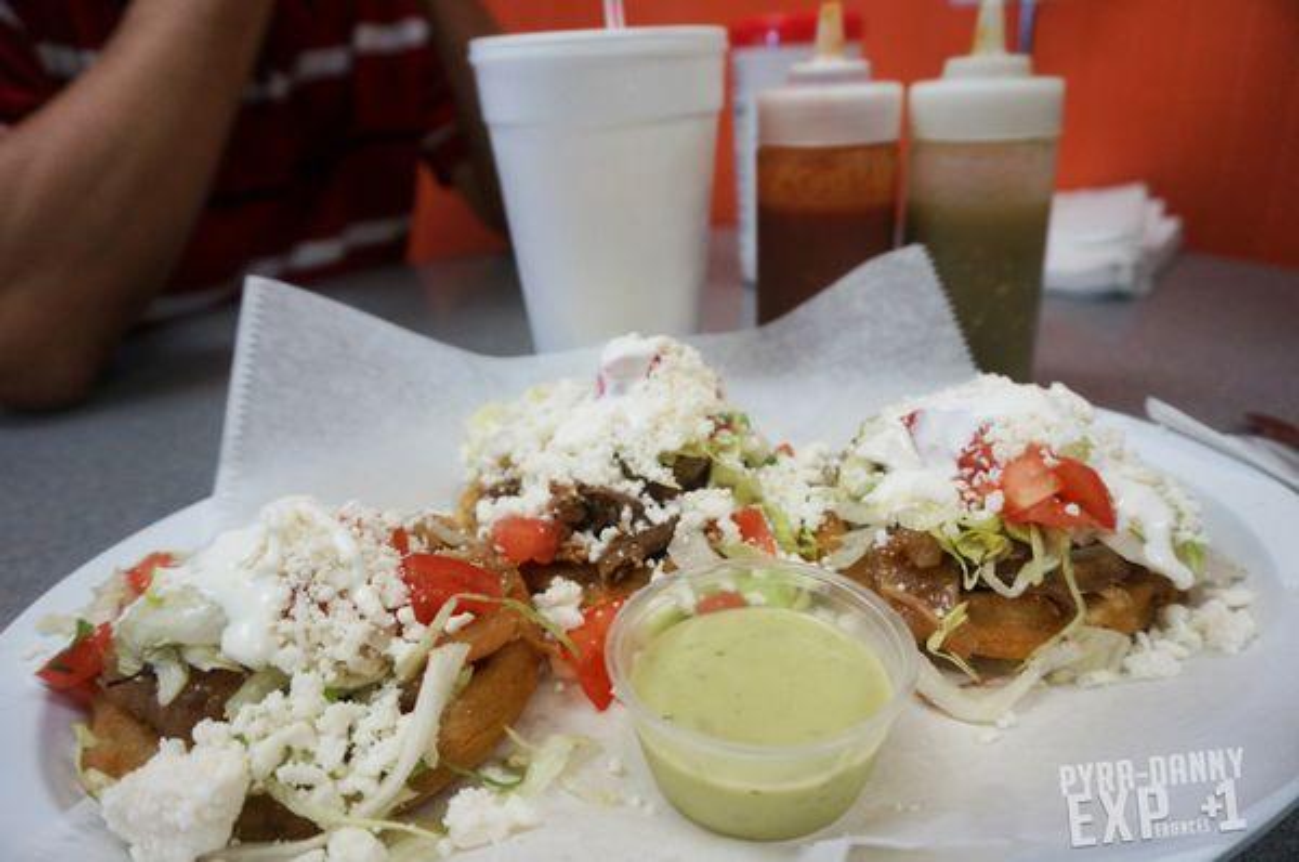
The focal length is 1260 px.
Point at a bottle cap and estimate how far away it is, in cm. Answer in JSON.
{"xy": [786, 29], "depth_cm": 61.7}
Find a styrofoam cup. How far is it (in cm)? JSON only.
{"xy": [605, 174], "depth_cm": 46.3}
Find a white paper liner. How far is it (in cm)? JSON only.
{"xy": [423, 390], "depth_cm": 45.9}
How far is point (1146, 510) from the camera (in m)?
0.36
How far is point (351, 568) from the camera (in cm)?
33.3
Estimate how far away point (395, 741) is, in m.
0.32
